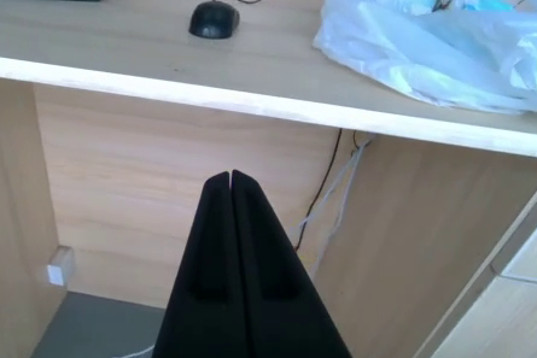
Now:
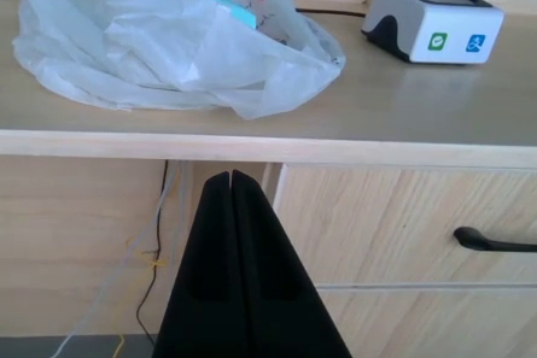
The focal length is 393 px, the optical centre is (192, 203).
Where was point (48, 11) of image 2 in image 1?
[381, 22]
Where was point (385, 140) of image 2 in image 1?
out of view
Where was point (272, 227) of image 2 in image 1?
on the gripper
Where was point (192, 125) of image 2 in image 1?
[511, 125]
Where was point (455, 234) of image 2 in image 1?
out of view
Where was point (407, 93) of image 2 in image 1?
out of view
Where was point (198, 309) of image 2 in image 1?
on the gripper
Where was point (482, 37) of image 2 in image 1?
out of view
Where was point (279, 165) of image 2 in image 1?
out of view
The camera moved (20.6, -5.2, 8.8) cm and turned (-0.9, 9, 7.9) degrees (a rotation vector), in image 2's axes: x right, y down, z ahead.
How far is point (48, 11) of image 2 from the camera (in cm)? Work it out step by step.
Same point in image 1: (381, 22)
Lens distortion: too large to triangulate
Depth ≈ 30.0 cm
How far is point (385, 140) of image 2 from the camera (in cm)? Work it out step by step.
Same point in image 1: out of view, so can't triangulate
Depth ≈ 26.9 cm
